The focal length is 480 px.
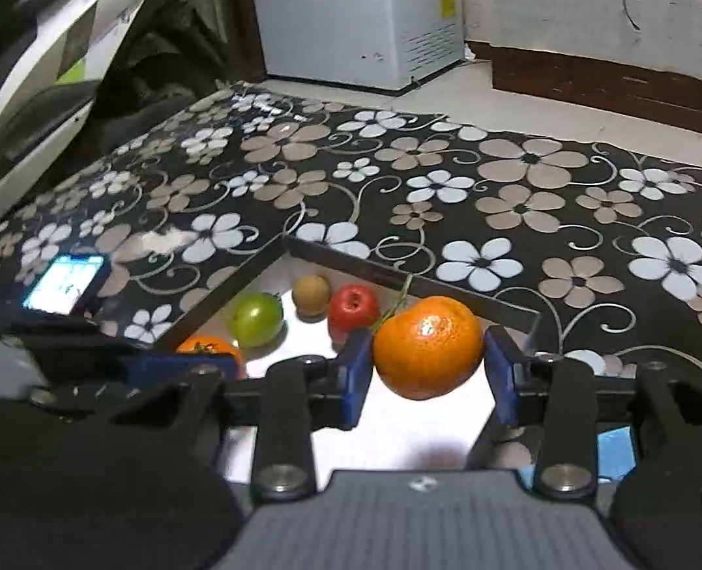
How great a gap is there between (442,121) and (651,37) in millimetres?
1261

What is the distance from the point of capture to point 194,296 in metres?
0.349

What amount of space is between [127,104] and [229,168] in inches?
32.64

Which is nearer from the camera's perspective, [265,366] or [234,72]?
[265,366]

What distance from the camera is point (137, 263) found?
0.394 meters

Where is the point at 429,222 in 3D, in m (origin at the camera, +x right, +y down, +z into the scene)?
(0.061, -0.049, 0.373)

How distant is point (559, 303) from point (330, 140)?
1.063ft

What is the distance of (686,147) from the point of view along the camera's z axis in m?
1.224

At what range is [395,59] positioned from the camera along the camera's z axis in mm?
1705

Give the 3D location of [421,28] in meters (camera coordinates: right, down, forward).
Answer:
(0.262, -1.031, 1.743)

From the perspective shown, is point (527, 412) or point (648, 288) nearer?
point (527, 412)

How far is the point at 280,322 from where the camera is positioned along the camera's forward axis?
0.291 meters

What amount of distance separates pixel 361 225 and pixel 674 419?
33.2cm

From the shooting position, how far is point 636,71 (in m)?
1.307

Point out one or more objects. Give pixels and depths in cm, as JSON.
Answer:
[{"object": "orange mandarin", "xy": [428, 348], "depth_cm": 13.5}]

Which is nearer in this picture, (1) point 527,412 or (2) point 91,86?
(1) point 527,412

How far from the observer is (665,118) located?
52.38 inches

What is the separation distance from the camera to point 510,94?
1702 millimetres
